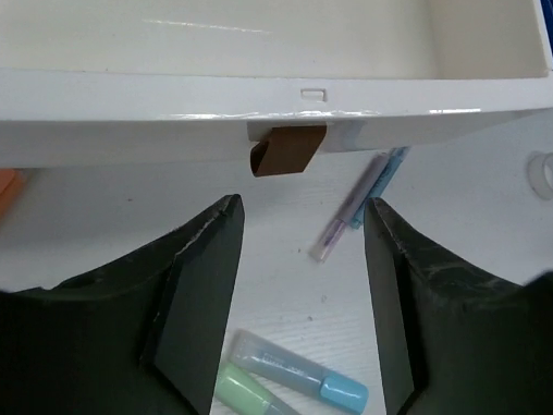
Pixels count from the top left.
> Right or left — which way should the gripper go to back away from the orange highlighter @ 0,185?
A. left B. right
B
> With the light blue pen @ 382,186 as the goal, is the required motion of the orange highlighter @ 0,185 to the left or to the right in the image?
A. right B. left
A
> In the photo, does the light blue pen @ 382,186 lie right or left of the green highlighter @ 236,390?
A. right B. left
A
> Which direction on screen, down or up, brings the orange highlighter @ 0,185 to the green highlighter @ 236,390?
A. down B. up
A
